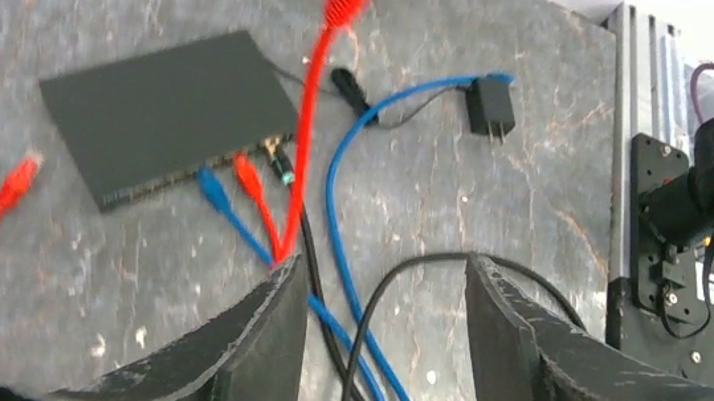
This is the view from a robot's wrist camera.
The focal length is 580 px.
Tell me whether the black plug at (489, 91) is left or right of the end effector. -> right
